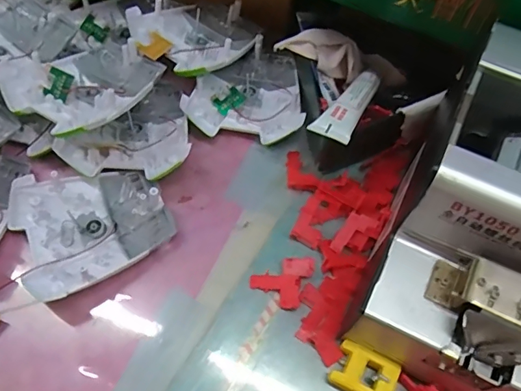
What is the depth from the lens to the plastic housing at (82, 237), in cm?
35.1
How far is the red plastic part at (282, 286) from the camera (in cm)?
34.5
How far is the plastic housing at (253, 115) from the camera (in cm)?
41.1
